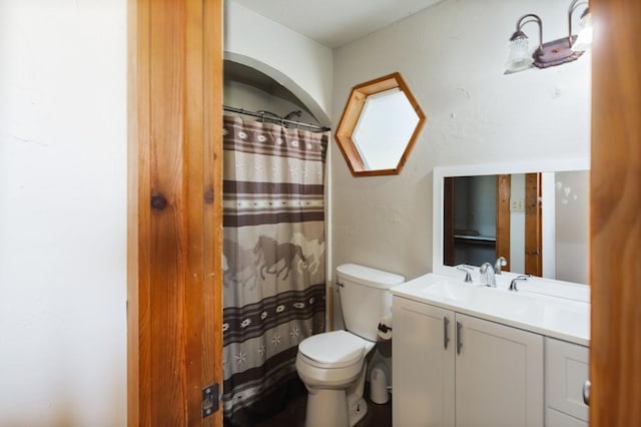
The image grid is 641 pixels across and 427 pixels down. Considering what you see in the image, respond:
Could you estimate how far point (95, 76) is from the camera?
1.95 ft

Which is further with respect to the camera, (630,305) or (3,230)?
(3,230)

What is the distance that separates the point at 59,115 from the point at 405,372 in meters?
1.62

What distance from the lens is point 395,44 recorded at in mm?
1985

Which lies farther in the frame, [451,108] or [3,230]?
[451,108]

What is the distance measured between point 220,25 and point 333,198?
5.98 ft

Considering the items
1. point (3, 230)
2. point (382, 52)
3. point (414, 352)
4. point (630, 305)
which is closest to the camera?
point (630, 305)

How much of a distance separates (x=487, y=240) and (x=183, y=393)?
63.0 inches

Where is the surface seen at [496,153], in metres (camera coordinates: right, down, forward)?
(0.90, -0.31, 1.59)

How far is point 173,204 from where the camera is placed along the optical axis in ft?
1.84

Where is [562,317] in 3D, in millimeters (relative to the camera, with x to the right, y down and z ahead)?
(984, 422, 1266)

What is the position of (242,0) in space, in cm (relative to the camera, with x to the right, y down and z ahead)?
(-44, -122, 178)

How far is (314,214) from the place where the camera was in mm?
2332

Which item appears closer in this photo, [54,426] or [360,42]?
[54,426]

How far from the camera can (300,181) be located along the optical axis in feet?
7.36

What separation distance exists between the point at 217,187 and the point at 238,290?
1378 mm

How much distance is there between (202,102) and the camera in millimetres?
591

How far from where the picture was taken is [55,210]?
56 cm

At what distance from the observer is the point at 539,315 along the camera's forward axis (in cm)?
127

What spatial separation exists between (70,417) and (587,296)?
1827 millimetres

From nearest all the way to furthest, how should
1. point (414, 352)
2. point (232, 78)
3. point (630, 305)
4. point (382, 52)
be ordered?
point (630, 305)
point (414, 352)
point (382, 52)
point (232, 78)

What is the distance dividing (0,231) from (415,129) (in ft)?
6.08

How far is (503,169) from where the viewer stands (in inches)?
61.7
